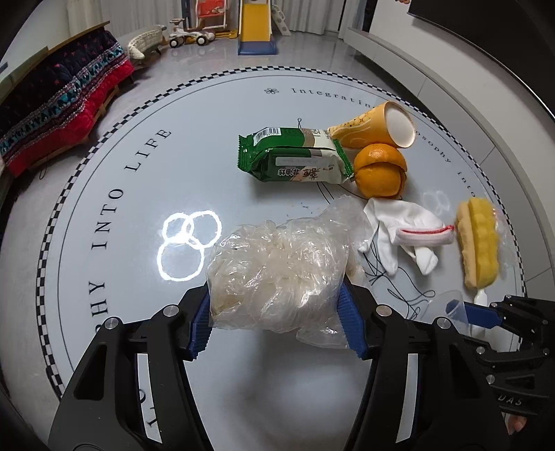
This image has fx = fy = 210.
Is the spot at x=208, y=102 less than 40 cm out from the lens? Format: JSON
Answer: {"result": true}
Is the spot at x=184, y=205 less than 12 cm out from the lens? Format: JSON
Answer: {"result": false}
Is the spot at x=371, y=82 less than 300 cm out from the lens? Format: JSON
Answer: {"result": true}
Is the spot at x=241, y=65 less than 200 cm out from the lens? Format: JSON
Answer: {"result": true}
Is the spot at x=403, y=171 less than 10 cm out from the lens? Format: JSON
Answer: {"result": false}
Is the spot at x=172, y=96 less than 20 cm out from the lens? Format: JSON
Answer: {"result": false}
